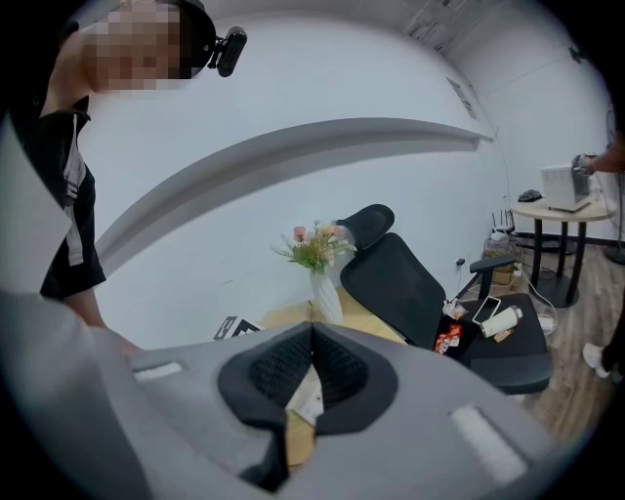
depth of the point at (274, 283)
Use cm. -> 69.7 centimeters.
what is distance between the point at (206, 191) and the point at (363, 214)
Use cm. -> 77.0 centimeters.
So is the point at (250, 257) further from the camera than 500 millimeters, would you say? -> Yep.
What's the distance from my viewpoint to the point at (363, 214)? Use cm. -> 68.6 centimeters.
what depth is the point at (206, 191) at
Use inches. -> 23.3 inches.
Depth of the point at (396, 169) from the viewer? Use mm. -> 790 millimeters.
